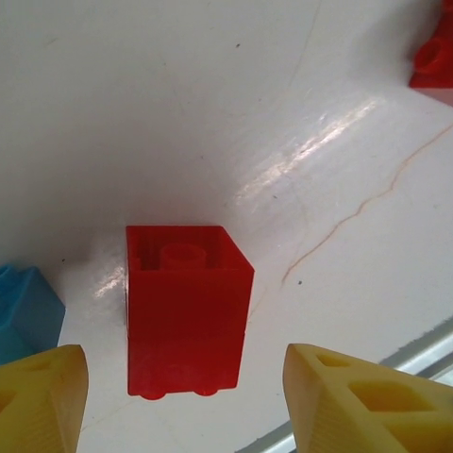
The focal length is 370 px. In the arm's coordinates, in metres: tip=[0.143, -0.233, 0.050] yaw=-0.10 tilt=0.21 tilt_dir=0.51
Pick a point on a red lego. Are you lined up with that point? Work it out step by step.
Red lego: pixel (190, 274)
Going straight down, the gripper lands at: (183, 356)
Gap right in the picture ≈ 0.003 m
Gap up in the picture ≈ 0.023 m
Picture right, in the arm's axes = (cos(yaw), sin(yaw)) = (cos(-0.10), sin(-0.10)) = (0.995, -0.100)
Picture up, in the arm's axes = (-sin(yaw), cos(yaw)) = (0.100, 0.995)
Move = gap right × picture right + gap up × picture up = 0.003 × (0.995, -0.100) + 0.023 × (0.100, 0.995) = (0.005, 0.023) m
Goal = tip + move = (0.143, -0.233) + (0.005, 0.023) = (0.148, -0.210) m
Length of the move = √(0.005² + 0.023²) = 0.024 m
Lined up (within 0.02 m)? 0.024 ≥ 0.02, so no
